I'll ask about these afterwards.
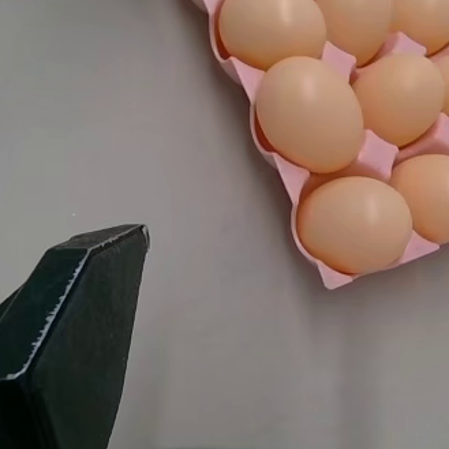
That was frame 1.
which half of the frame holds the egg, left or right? right
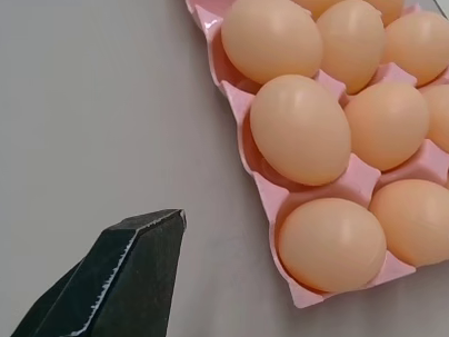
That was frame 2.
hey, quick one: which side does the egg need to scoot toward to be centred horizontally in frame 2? left
